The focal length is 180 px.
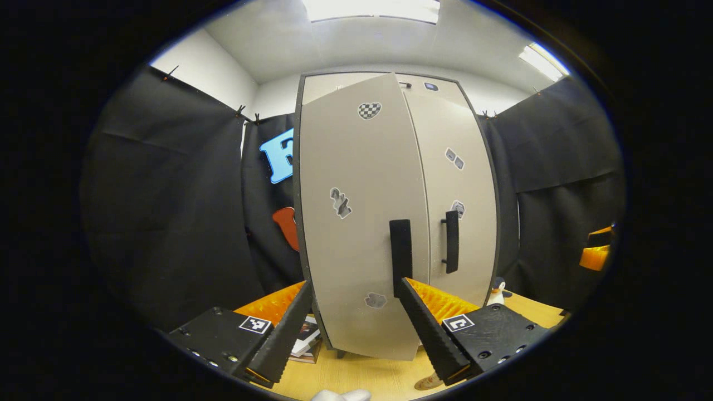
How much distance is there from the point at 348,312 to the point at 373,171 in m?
0.340

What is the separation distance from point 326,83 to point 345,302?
604 mm

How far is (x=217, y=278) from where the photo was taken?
547 millimetres

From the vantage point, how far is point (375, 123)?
299 mm

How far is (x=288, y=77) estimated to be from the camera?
4.000 ft

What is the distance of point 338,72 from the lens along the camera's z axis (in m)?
0.375

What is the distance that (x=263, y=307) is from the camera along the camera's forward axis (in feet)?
0.272

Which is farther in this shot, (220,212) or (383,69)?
(220,212)

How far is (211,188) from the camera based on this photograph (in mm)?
610

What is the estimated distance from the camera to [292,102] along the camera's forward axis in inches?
47.91

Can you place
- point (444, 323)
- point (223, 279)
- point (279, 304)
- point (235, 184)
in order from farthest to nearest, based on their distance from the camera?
point (235, 184), point (223, 279), point (279, 304), point (444, 323)

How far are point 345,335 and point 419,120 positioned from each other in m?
0.581

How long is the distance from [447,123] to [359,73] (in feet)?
0.964

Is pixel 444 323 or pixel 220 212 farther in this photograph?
pixel 220 212

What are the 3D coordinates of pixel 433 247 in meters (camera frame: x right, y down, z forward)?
(0.127, 0.086, 0.288)

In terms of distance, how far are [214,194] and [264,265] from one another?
1.820 feet

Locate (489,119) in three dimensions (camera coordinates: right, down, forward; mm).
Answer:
(942, -701, 915)

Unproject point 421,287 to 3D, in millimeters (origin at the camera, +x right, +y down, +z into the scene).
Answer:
(49, 75, 124)

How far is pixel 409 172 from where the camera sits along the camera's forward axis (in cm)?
28.0

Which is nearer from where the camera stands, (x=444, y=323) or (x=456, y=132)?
(x=444, y=323)

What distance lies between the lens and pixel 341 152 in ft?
1.090

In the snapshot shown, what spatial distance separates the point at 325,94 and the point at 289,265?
982 millimetres

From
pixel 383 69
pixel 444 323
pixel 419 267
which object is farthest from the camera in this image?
pixel 383 69
